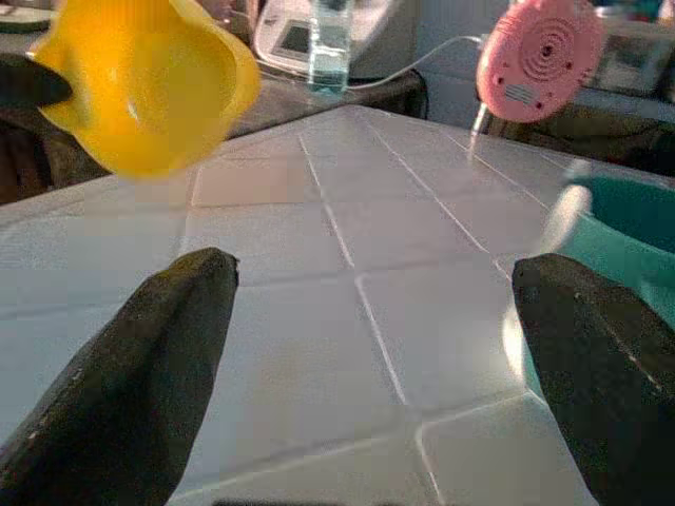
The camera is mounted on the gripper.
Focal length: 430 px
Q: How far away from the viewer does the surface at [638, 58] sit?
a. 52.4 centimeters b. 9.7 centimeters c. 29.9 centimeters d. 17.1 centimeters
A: a
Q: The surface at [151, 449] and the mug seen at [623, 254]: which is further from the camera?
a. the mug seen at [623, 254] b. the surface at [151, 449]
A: a
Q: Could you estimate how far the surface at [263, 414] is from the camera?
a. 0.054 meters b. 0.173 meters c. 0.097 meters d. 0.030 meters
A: b
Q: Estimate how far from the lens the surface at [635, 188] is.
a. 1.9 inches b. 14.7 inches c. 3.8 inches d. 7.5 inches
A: d
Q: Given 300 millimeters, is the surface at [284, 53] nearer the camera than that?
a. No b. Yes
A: a
